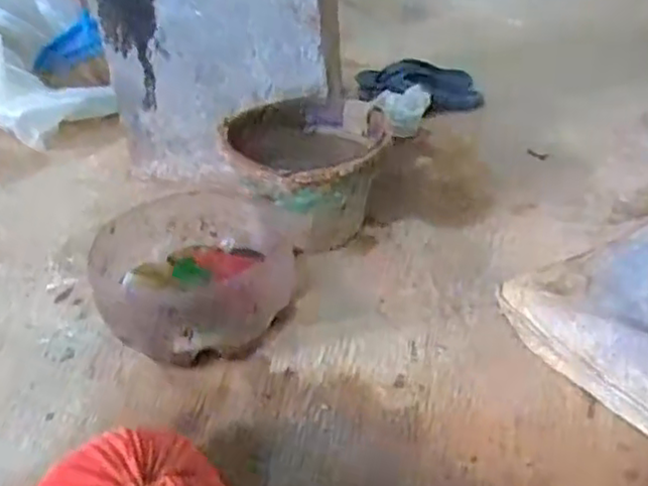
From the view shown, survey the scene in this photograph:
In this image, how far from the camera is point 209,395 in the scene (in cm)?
78.3

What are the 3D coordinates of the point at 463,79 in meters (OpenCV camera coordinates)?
(0.310, -0.365, 1.539)

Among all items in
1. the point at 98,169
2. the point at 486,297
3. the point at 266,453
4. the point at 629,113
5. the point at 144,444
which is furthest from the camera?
the point at 629,113

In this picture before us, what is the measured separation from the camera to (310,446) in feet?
2.422

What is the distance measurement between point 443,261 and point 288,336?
25.1cm

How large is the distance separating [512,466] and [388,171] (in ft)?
1.777

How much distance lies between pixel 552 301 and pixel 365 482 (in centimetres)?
35.2

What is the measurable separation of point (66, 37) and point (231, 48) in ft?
1.825

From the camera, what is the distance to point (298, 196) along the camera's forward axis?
38.62 inches

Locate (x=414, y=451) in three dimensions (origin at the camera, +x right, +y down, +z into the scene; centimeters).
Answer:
(9.4, 21.5, 71.3)

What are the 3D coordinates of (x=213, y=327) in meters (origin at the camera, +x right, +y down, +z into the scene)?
(-0.126, 0.096, 0.791)

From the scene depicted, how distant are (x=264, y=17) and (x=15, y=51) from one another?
2.205 feet

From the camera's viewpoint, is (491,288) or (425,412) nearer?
(425,412)

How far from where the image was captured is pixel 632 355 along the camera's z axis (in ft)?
2.627

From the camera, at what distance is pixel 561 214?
3.549 feet

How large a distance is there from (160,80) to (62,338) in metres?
0.471

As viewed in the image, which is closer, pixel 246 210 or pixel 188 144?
pixel 246 210

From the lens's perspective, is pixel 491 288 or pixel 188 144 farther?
pixel 188 144

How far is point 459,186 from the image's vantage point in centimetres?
108.3

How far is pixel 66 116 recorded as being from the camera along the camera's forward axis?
133.3cm

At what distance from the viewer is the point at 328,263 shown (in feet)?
3.180

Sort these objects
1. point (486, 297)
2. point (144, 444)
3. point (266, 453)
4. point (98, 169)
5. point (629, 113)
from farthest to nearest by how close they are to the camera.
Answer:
point (629, 113)
point (98, 169)
point (486, 297)
point (266, 453)
point (144, 444)

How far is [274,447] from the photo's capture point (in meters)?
0.748
